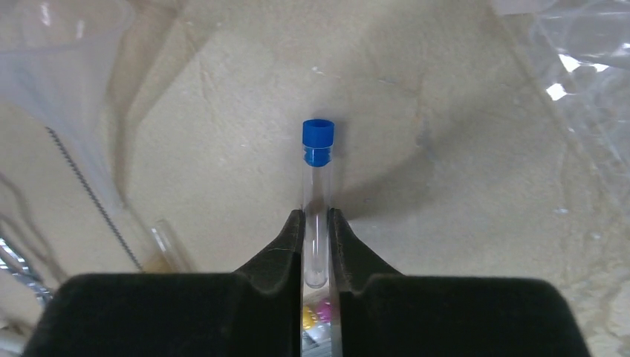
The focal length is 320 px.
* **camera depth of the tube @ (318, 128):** 12 cm.
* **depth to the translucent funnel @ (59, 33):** 14 cm.
